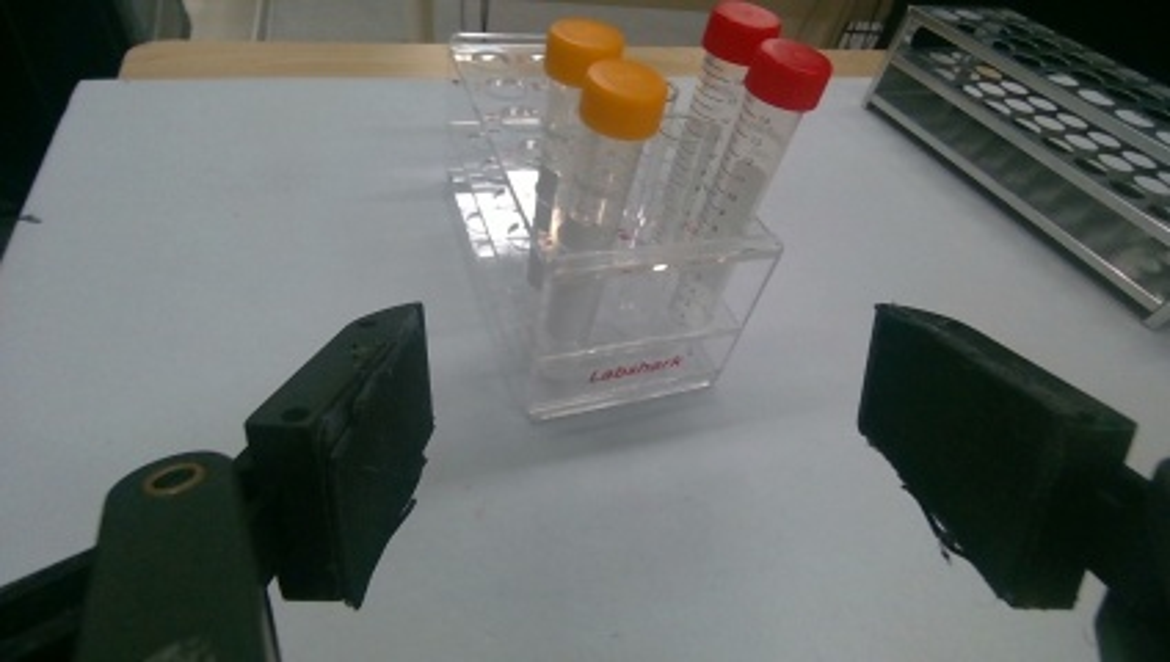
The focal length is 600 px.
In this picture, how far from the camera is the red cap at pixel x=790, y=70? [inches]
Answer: 6.0 in
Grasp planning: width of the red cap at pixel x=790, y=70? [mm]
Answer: 19 mm
